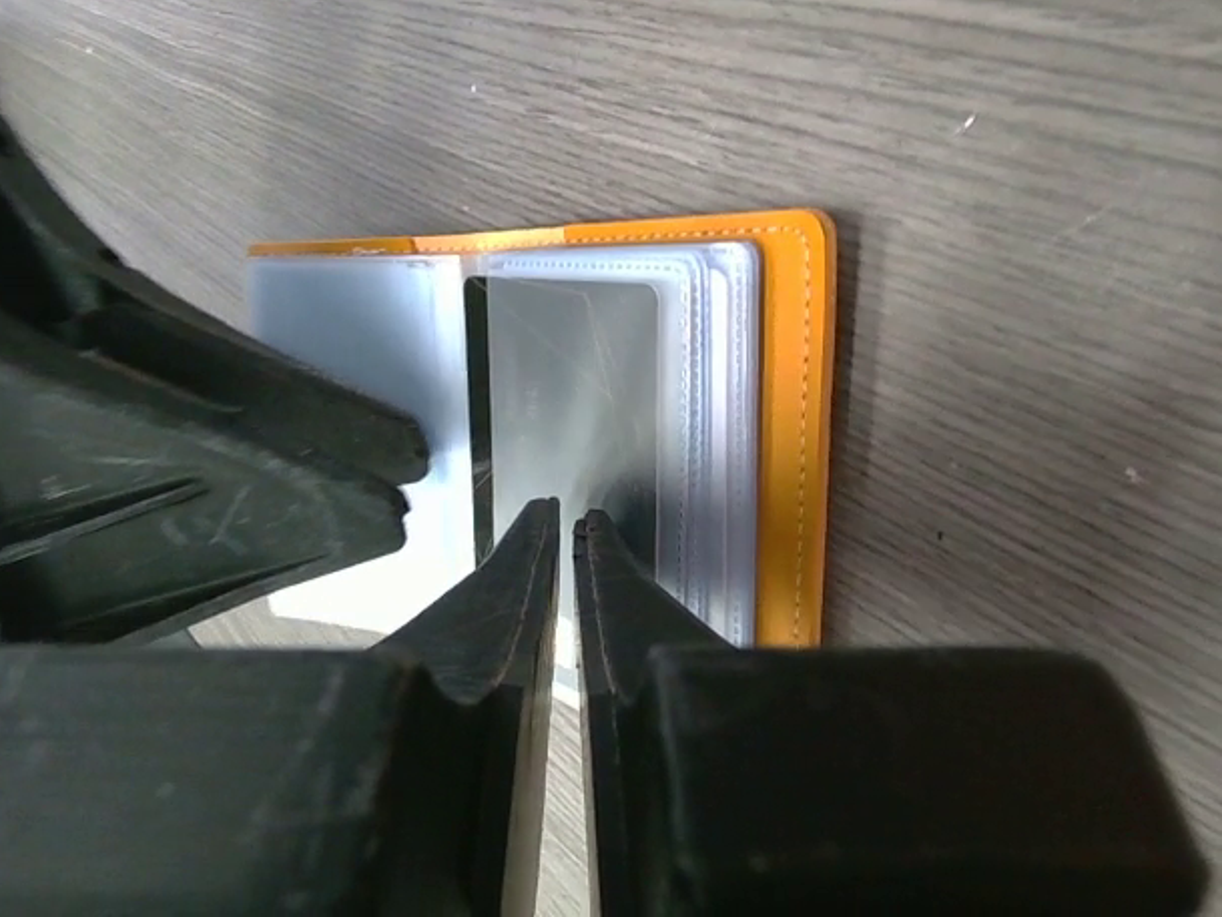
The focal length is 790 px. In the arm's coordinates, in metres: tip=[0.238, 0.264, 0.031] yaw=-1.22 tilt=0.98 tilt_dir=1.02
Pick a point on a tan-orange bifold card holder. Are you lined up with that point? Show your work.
Tan-orange bifold card holder: at (791, 239)
Spot straight below the gripper: (628, 512)
Gap right in the picture ≈ 0.038 m
Gap up in the picture ≈ 0.052 m
Picture right, in the arm's axes = (cos(yaw), sin(yaw)) = (cos(-1.22), sin(-1.22)) = (0.344, -0.939)
Picture up, in the arm's axes = (-sin(yaw), cos(yaw)) = (0.939, 0.344)
Move = gap right · picture right + gap up · picture up = 0.038 · (0.344, -0.939) + 0.052 · (0.939, 0.344) = (0.062, -0.018) m
New position = tip + move = (0.238, 0.264) + (0.062, -0.018) = (0.300, 0.246) m
Distance to move = √(0.062² + (-0.018)²) = 0.065 m
Lined up (within 0.02 m)? 0.065 ≥ 0.02, so no
